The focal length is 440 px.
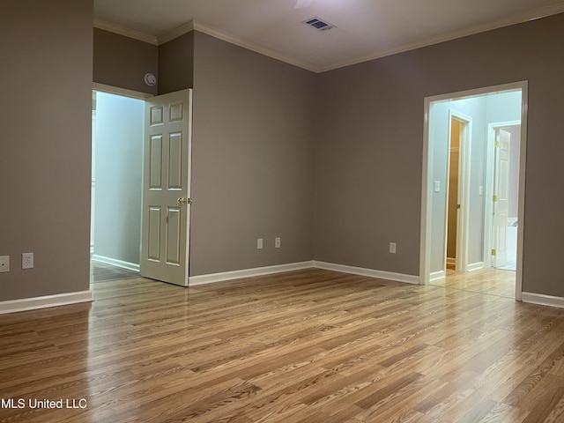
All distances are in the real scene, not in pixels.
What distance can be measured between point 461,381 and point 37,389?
2.04 metres

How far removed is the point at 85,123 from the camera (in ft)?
12.0

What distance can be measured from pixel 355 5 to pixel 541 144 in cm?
209

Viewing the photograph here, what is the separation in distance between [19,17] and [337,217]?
3.88 metres

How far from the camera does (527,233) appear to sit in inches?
159

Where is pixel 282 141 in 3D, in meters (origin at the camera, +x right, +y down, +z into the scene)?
(0.01, -0.87, 5.47)

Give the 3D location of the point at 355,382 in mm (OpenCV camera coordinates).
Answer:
(364, 848, 2174)

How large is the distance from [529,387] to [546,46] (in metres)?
3.17

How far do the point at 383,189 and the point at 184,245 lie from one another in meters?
2.37

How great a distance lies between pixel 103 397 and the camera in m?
1.95

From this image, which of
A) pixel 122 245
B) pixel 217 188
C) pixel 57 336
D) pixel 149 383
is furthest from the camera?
pixel 122 245

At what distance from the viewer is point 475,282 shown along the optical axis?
5.03m

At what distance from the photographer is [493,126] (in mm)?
6031

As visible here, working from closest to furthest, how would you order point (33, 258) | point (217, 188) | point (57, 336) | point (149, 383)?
point (149, 383), point (57, 336), point (33, 258), point (217, 188)

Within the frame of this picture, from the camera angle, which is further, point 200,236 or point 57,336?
point 200,236

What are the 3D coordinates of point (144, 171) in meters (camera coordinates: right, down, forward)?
(-1.55, -0.45, 4.93)

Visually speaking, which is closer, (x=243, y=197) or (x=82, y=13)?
(x=82, y=13)

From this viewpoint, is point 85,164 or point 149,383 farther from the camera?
point 85,164

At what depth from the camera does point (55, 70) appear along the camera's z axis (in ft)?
11.4

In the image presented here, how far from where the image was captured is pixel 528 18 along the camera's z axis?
4016 millimetres

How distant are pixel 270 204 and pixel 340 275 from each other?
1201 millimetres

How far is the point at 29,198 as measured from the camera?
11.0ft

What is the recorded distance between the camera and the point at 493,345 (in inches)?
110
